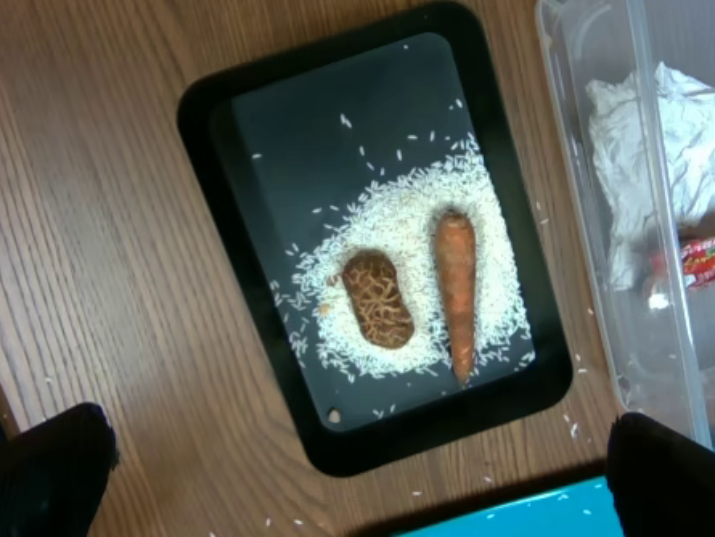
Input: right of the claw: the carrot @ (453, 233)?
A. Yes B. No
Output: A.
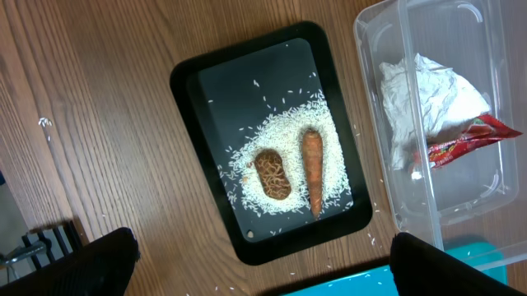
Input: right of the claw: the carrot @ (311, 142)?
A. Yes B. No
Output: A.
